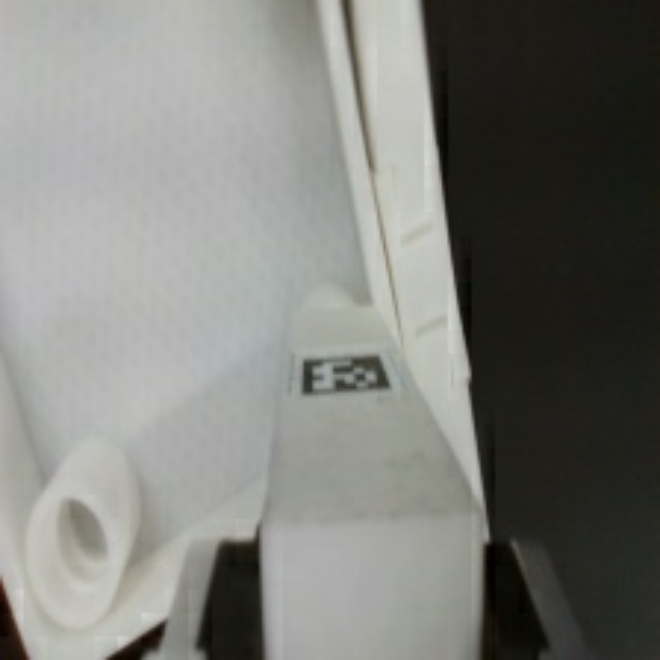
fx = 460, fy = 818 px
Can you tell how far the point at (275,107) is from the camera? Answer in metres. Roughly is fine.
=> 0.18 m
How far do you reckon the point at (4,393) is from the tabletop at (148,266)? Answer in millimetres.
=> 63 mm
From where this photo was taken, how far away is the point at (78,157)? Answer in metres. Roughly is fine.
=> 0.18 m
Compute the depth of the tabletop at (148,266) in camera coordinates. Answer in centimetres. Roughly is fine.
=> 19 cm
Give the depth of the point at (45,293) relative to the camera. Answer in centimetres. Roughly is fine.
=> 19 cm
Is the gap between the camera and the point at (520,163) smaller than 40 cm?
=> Yes
